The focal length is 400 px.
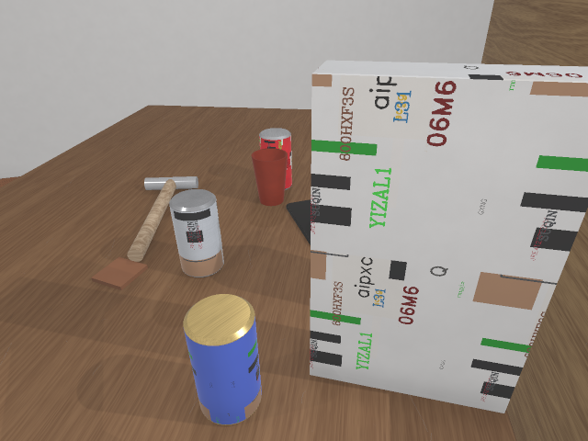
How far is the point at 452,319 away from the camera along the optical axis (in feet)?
1.216

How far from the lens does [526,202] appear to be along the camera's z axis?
0.300 m

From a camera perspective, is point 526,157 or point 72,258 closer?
point 526,157

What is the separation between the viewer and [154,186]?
0.868m

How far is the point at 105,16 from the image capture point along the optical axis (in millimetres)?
2412

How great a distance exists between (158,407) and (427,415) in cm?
28.2

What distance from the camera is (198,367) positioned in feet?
1.209

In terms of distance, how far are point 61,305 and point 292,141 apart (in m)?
0.739

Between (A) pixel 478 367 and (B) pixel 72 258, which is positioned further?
(B) pixel 72 258

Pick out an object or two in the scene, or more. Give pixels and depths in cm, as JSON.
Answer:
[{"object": "can", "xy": [197, 231], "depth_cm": 57.1}, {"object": "box", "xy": [441, 220], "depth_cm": 32.5}, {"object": "cup", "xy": [270, 175], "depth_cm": 76.8}]

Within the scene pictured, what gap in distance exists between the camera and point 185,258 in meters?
0.598

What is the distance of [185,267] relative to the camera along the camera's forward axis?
0.610m

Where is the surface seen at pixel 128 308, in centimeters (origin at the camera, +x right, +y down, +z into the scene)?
(-23.1, 12.2, 55.9)

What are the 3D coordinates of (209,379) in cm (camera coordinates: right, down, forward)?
(-7.9, 14.7, 37.2)

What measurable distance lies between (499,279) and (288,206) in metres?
0.495

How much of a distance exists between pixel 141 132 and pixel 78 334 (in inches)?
33.25

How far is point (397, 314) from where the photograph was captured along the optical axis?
384mm

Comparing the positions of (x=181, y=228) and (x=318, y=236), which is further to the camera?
(x=181, y=228)
